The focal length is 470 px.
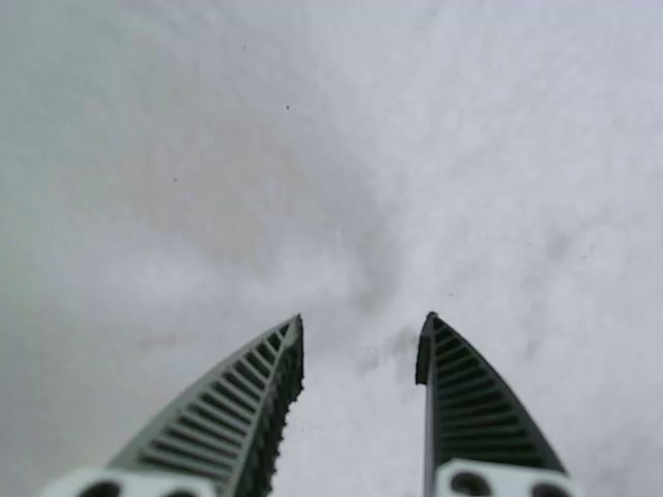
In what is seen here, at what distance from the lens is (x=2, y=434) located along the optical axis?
0.145m

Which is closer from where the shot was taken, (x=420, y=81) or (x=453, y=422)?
(x=453, y=422)

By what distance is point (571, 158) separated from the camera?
129 millimetres

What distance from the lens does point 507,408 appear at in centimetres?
8.9

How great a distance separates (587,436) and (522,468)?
0.297ft

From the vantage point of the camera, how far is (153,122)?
0.126 m

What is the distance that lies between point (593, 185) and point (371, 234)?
6.3 centimetres

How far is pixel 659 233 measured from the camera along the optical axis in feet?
0.441

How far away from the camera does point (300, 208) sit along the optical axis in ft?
0.431

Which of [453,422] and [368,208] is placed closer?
[453,422]

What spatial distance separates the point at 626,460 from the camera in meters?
0.150

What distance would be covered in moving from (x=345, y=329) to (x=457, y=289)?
0.115 ft

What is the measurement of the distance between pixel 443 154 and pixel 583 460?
0.108 metres

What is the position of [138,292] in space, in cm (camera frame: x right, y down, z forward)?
(-5.6, 1.3, 13.6)

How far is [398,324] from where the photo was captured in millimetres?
139

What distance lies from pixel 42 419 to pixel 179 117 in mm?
102

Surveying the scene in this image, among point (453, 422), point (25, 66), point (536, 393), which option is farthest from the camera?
point (536, 393)

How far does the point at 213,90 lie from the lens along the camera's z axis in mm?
125

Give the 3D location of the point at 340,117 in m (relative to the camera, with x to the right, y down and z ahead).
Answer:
(0.003, -0.036, 0.126)

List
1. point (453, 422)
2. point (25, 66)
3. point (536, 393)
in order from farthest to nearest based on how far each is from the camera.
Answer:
point (536, 393) → point (25, 66) → point (453, 422)

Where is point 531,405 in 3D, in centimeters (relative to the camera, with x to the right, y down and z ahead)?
(6.2, 4.8, 14.5)

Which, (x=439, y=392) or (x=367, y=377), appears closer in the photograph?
(x=439, y=392)

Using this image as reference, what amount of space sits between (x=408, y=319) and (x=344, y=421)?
3.8 cm
